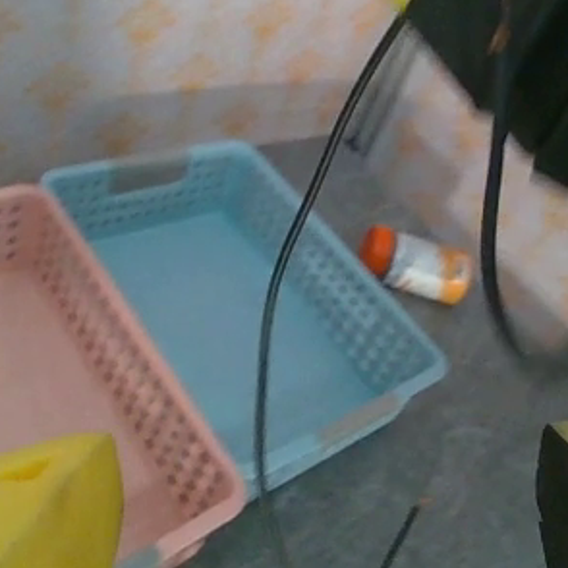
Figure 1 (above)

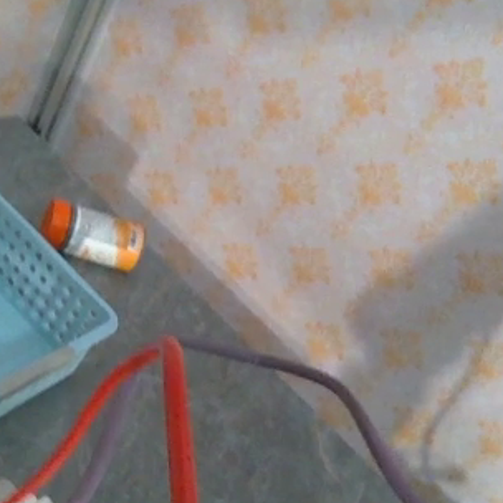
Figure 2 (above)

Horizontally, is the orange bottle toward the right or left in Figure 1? right
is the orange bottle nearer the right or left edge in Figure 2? left
